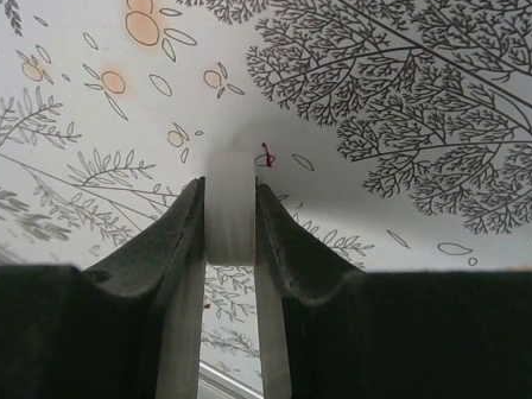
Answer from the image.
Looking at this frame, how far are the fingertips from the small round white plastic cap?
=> Approximately 13 mm
